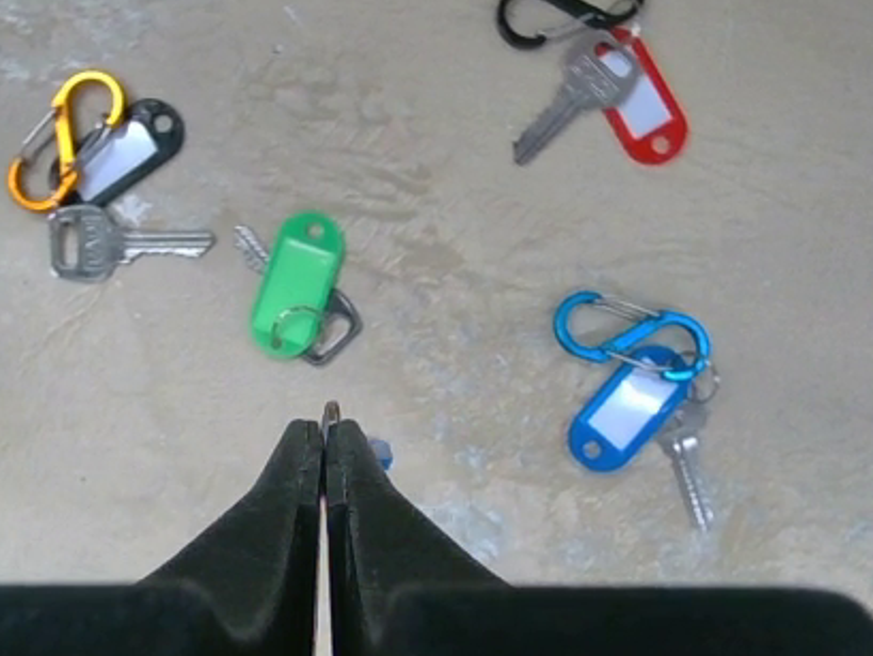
real length of the green-tagged key?
That's around 0.049m.
What's the minimum gripper opening that fits around the green-tagged key?
0.022m or so.
How far is the green-tagged key @ column 308, row 251 from the black clip @ column 588, row 16?
Estimated: 0.122m.
Distance, the blue clip @ column 649, row 321 to the red clip @ column 649, row 125?
Around 0.066m, point to point.
